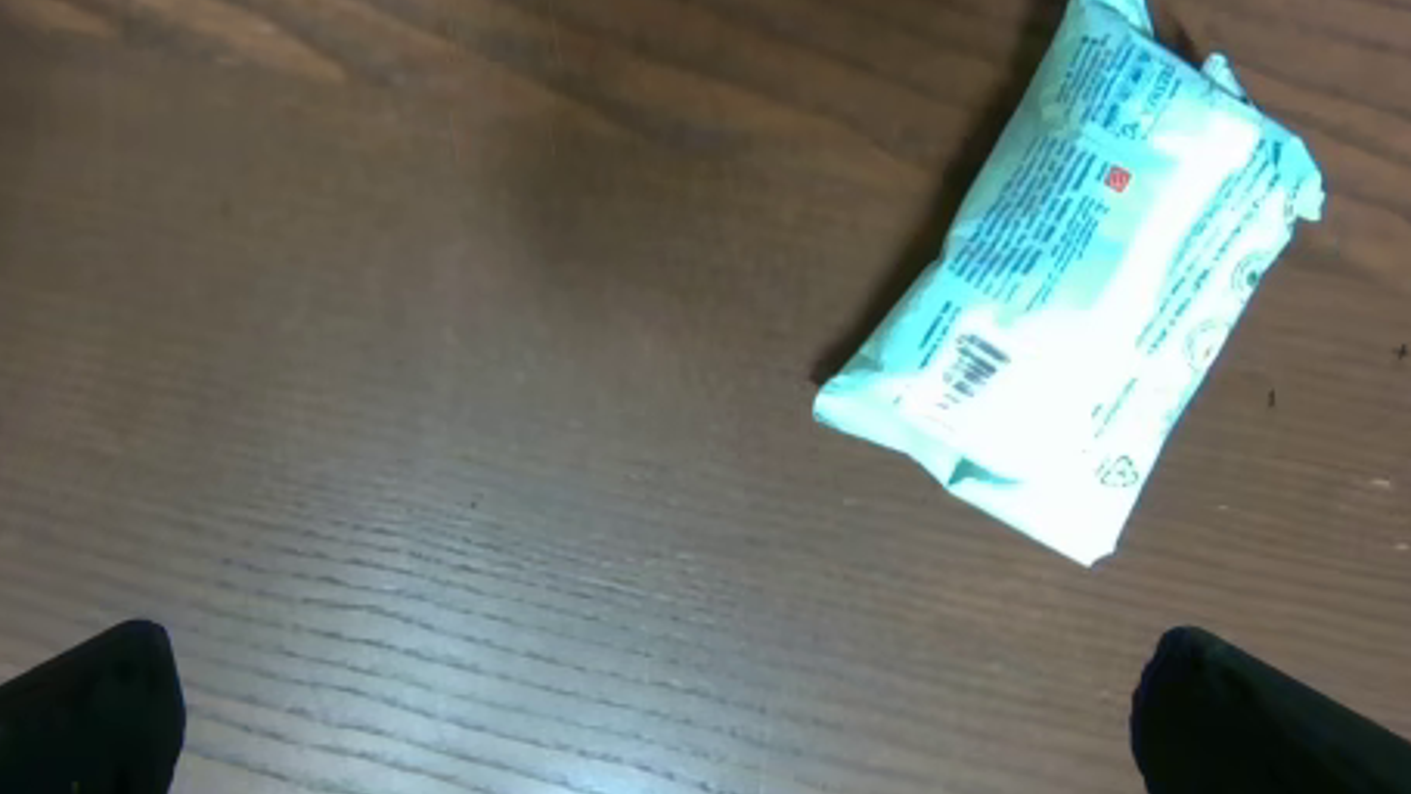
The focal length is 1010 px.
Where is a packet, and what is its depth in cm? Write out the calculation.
Pixel: (1028, 370)
Opposite edges: (972, 190), (1219, 345)
Size in pixels = √((1219 − 972)² + (345 − 190)²) = 292 px
Physical size ≈ 6.9 cm
Distance = focal length × physical size ÷ size in pixels = 1010 × 6.9 ÷ 292 = 23.9 cm
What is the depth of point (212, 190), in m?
0.258
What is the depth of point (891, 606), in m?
0.265
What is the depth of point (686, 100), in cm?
26.3
